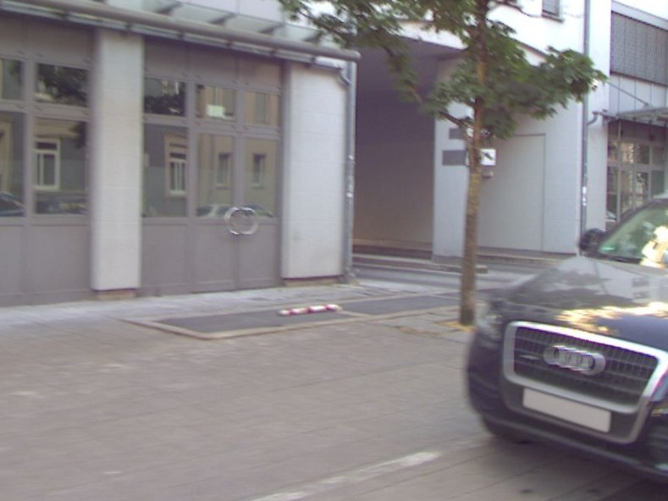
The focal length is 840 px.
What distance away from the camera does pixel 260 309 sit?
10.1 metres

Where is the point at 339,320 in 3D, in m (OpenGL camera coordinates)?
(0.04, -0.74, -9.41)

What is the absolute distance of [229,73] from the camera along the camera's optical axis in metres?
12.2

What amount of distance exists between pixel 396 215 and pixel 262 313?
559 inches

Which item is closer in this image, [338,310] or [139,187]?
[338,310]

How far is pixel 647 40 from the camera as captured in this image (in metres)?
22.1

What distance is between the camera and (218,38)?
38.0 ft

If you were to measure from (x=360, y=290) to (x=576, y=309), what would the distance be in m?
8.22

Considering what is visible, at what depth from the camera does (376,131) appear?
78.9 ft

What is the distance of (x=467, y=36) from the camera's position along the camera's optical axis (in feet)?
37.4

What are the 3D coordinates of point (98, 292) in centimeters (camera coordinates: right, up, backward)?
(-308, -53, -1075)

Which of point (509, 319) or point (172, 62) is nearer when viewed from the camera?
point (509, 319)

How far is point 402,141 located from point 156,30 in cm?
1329

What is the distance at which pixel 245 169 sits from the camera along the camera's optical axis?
50.2 feet

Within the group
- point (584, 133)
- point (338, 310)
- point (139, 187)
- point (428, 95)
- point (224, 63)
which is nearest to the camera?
point (428, 95)

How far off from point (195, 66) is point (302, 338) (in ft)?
17.2

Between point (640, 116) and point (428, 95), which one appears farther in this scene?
point (640, 116)

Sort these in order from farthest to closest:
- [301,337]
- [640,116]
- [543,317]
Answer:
[640,116] > [301,337] > [543,317]

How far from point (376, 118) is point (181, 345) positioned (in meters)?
17.2

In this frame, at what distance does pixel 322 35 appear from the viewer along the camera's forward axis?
9.94 metres

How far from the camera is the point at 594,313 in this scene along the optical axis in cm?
438

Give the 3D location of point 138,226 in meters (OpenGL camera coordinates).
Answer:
(-2.62, 0.30, -11.02)

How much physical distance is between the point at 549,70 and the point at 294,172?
462 cm
